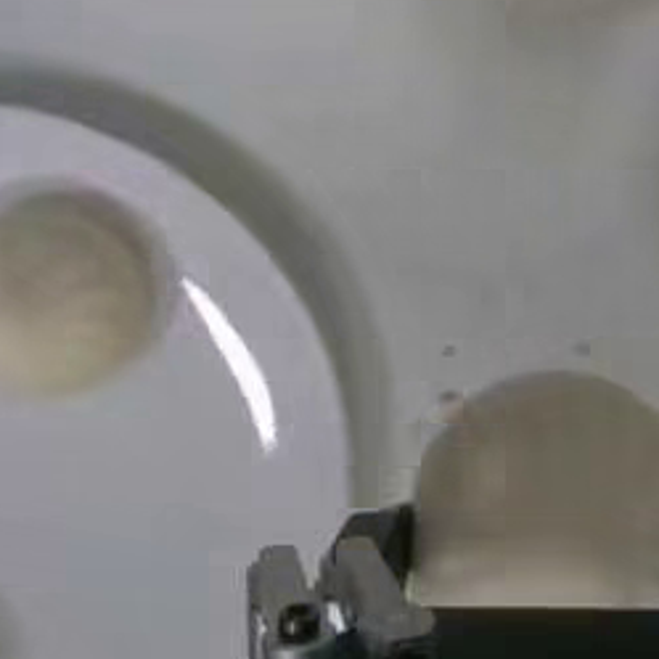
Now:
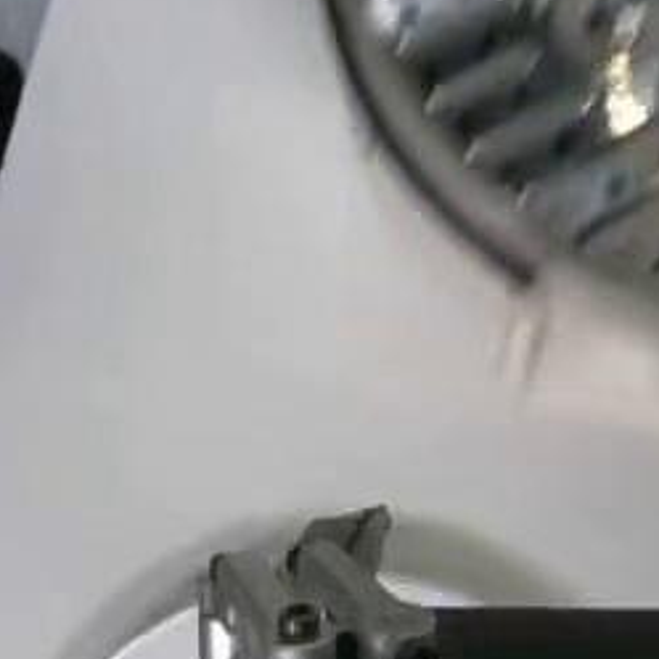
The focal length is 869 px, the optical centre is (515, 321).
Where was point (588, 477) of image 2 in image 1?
[344, 156]
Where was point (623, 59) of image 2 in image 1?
out of view
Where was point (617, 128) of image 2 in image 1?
out of view
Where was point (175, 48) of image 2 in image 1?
out of view
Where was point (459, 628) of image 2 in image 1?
on the gripper
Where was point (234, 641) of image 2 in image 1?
on the gripper
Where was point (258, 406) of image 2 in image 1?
out of view
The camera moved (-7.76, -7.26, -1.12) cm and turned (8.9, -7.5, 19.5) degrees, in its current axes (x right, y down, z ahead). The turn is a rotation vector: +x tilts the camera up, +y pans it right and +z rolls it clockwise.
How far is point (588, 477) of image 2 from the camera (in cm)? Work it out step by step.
In image 1: (344, 156)
Lens distortion: small
With the camera's turn undone = (344, 156) rotated by (-8.9, 7.5, -19.5) degrees = (438, 338)
Parallax in x = 438 - 588 = -150 px
Pixels from centre = 438 - 515 = -77 px
Depth = (focal length × move right - pixels from centre × move ahead) / parallax = (869 × (-7.76) - (-77) × (-1.12)) / (-150) = (-6743.44 - 86.24) / (-150) = -6829.68 / (-150) = 45.5 cm
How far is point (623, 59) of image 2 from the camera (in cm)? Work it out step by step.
In image 1: out of view, so can't triangulate
Estimated depth ≈ 32.5 cm
